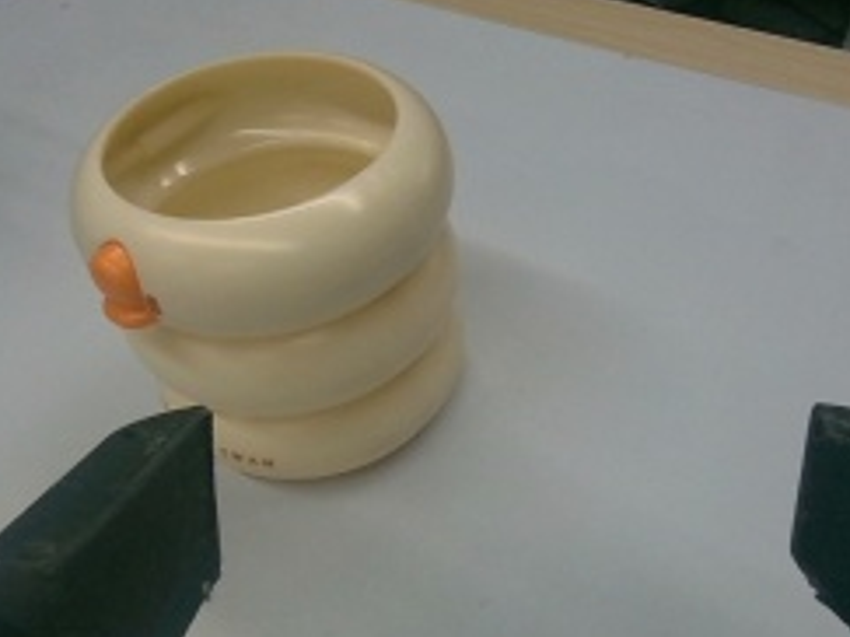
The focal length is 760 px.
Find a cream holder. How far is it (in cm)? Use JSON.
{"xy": [264, 183], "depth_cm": 24.4}
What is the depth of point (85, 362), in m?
0.285
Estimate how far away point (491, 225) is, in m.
0.318
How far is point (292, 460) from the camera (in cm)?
22.5
